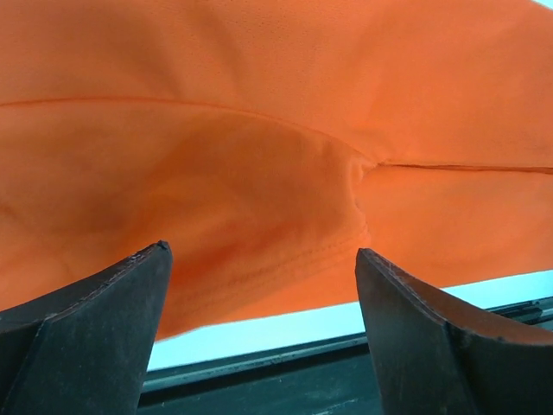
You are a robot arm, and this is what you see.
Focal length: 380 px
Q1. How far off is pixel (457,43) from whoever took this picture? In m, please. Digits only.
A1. 0.229

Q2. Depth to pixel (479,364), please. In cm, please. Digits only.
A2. 5.8

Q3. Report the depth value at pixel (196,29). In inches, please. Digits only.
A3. 6.2

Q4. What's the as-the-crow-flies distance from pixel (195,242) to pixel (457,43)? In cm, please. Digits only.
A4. 19.7

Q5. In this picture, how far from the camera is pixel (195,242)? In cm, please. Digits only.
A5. 19.8

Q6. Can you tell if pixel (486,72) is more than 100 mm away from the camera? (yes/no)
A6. Yes

